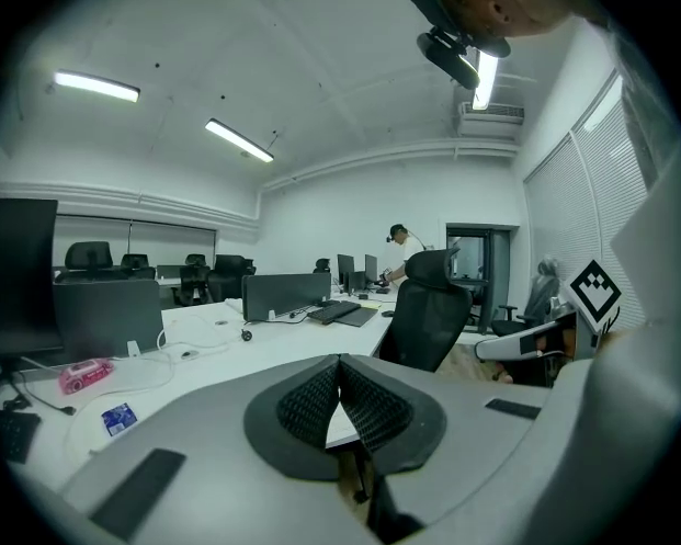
Operator: i need the depth for the spot at pixel (284, 264)
Robot: 3.40 m.
Operator: If I'm looking through this camera, how far away is the spot at pixel (311, 240)?
Robot: 3.09 m.
Operator: What's the range from the camera to the spot at pixel (359, 172)?
Robot: 2.69 m.
Operator: What's the camera depth reading for the spot at pixel (254, 155)?
Robot: 2.09 m.
Operator: How far is the spot at pixel (258, 128) from where the picture was taken?
Robot: 2.08 m.
Operator: For this image, determine the depth of the spot at pixel (189, 227).
Robot: 2.58 m.
Operator: Depth reading at the spot at pixel (467, 332)?
Robot: 2.27 m.
Operator: Estimate the true distance between the spot at pixel (258, 128) and the spot at pixel (467, 332).
Robot: 4.84 m.
